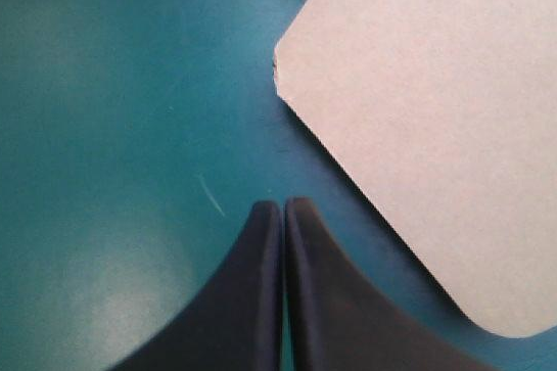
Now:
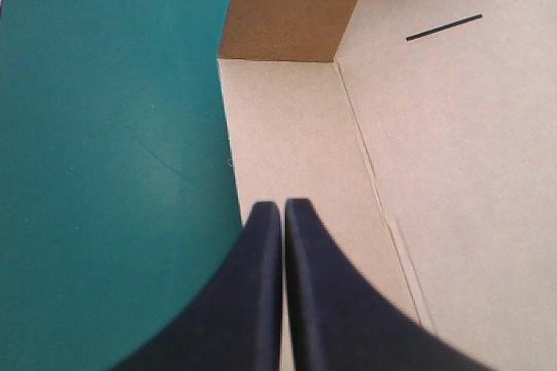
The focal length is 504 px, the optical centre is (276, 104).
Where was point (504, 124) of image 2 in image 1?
out of view
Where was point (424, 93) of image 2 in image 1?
out of view
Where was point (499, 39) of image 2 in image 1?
out of view
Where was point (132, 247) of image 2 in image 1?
out of view
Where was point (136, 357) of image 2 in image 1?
on the gripper
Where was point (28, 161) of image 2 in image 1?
out of view
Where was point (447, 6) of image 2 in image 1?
out of view
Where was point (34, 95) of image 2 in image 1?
out of view
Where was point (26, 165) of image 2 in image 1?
out of view
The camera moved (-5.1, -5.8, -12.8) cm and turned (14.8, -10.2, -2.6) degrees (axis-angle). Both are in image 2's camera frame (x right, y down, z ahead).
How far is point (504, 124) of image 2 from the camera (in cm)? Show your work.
Same point in image 1: out of view, so can't triangulate
Depth ≈ 35.5 cm
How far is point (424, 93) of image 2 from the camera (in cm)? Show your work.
Same point in image 1: out of view, so can't triangulate
Depth ≈ 38.2 cm
